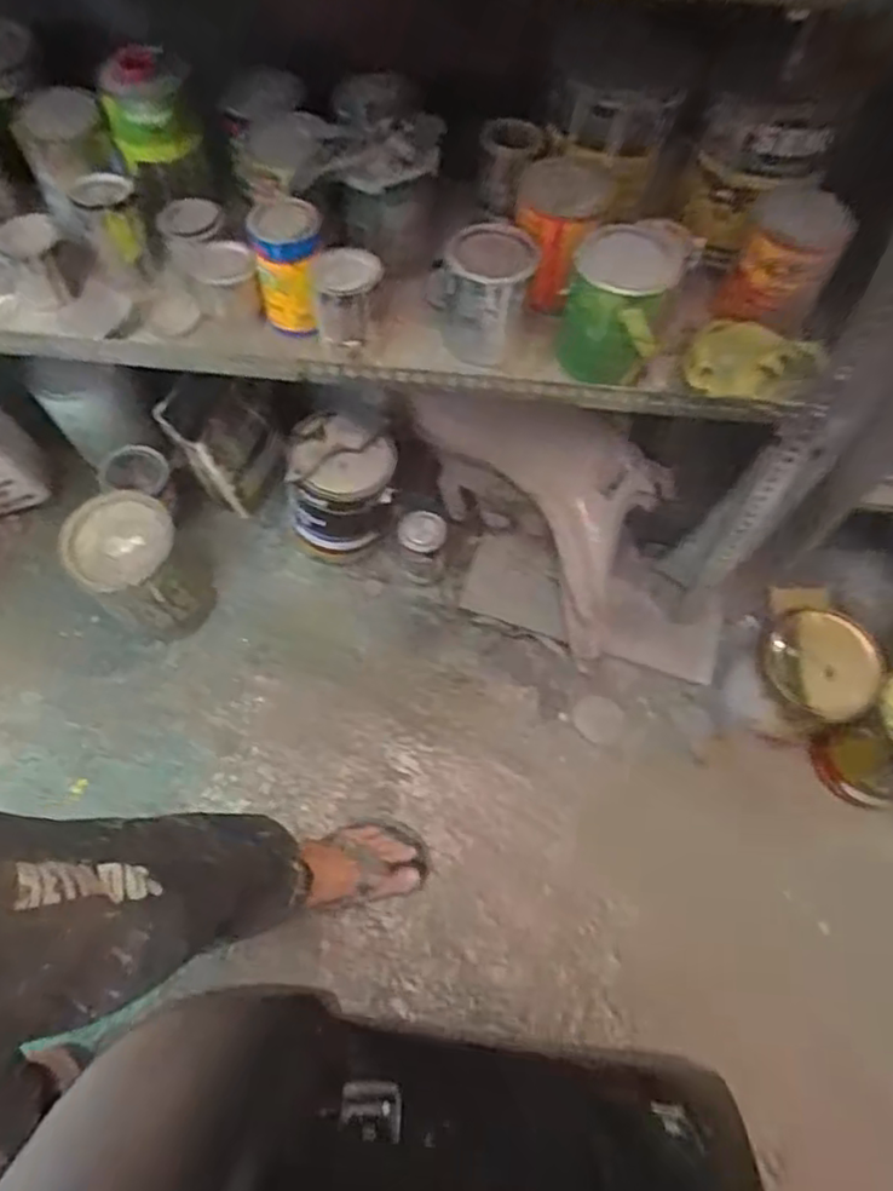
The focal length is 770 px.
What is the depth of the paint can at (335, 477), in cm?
128.9
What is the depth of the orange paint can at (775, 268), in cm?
89.3
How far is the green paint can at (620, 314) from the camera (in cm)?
83.9
